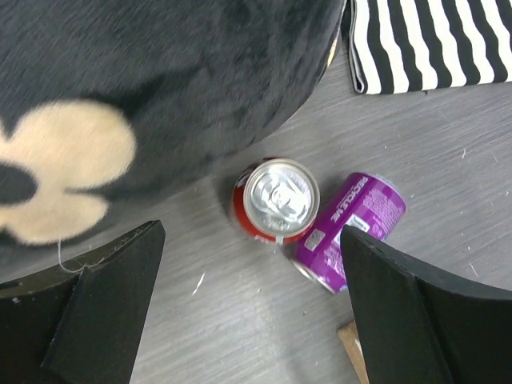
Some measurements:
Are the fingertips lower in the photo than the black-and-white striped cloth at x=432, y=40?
Yes.
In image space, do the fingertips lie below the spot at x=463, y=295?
No.
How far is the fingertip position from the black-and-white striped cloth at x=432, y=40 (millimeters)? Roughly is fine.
369 millimeters away.
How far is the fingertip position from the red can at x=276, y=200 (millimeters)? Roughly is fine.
70 millimeters away.
